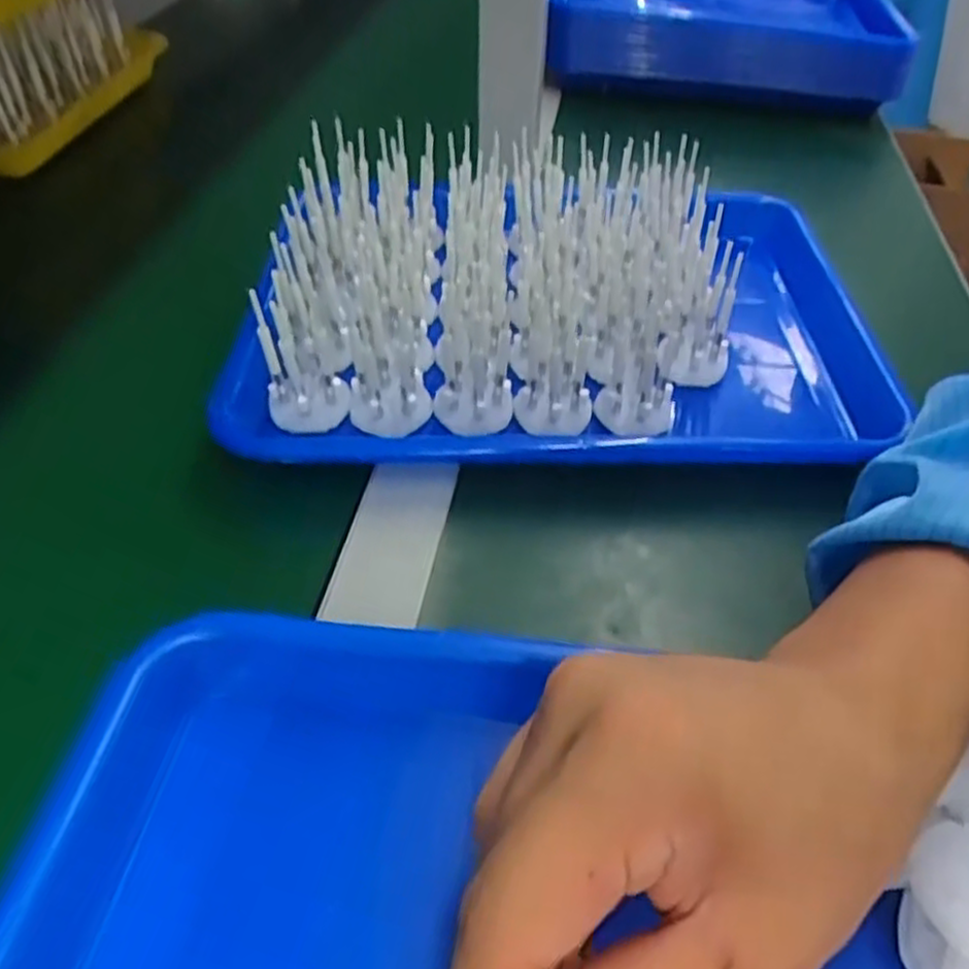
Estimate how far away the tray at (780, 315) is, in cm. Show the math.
Endpoints: (208, 394), (905, 394)
Physical span ~ 38.2 cm
Span in the image = 905 - 208 = 697 px
Focal length ~ 800 px
Depth = focal length * physical span / span in the image = 800 * 38.2 / 697 = 43.8 cm
